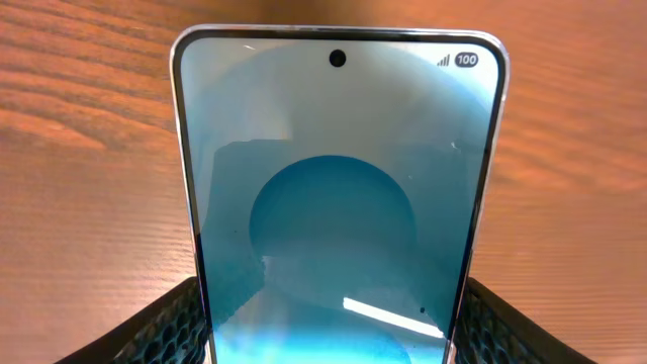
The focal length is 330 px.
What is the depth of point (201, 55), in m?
0.068
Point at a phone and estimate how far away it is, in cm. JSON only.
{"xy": [338, 117], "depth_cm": 7.1}
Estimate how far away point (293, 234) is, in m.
0.082
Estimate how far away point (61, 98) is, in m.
0.174
